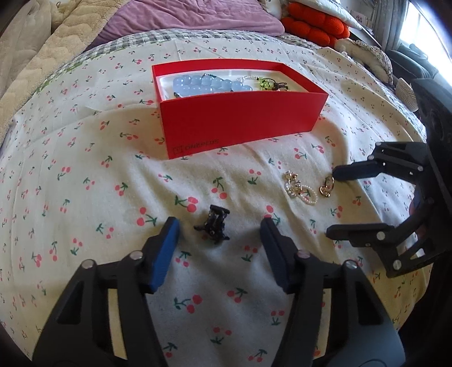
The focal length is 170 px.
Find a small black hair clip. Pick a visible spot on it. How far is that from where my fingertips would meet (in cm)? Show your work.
Where the fingertips would meet: pixel (218, 223), depth ≈ 13.1 cm
Small black hair clip: pixel (213, 227), depth ≈ 11.0 cm
Forward = object depth - fingertip depth = 11.0 - 13.1 = -2.1 cm
Right of the fingertips ≈ -0.3 cm
Down from the fingertips ≈ -0.3 cm
Straight-line distance = √(forward² + right² + down²) = √((-2.1)² + (-0.3)² + (-0.3)²) = 2.1 cm
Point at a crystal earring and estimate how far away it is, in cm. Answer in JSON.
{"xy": [293, 183], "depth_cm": 14.4}
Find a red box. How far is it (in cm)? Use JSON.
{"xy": [240, 118], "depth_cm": 14.1}
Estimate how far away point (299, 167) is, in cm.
15.4
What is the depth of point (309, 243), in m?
0.114
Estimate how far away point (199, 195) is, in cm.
12.8
